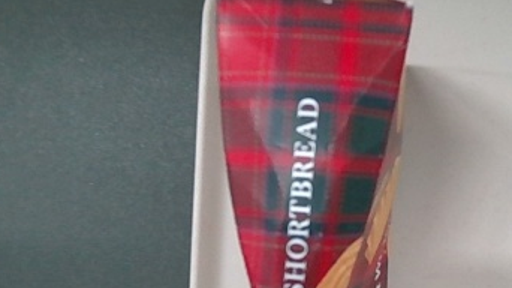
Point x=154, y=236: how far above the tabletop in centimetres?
0.0 centimetres
